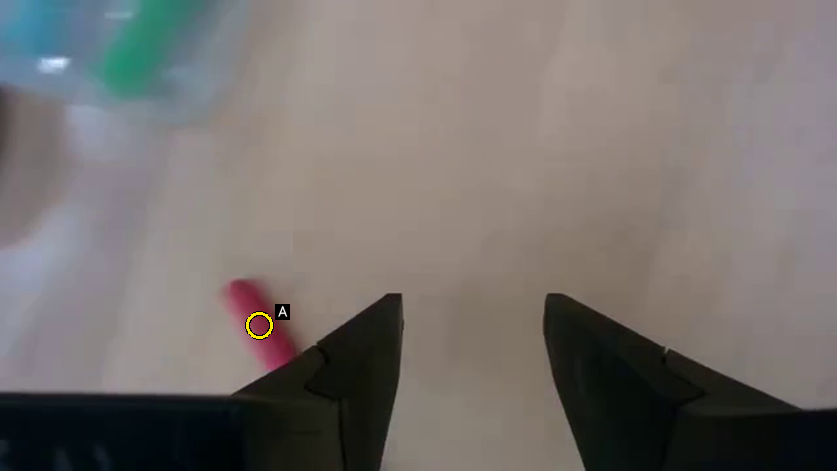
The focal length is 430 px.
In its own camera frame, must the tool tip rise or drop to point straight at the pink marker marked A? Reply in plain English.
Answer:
Down.
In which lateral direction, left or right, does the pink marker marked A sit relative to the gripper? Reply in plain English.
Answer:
I'm going with left.
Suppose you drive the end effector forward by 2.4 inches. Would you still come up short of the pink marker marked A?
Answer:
no
